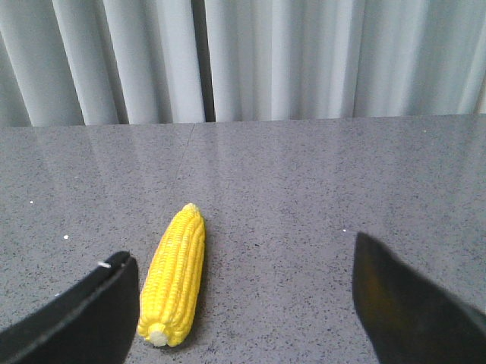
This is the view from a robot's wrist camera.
[INFO] breadth of the corn near [175, 274]: 51 millimetres
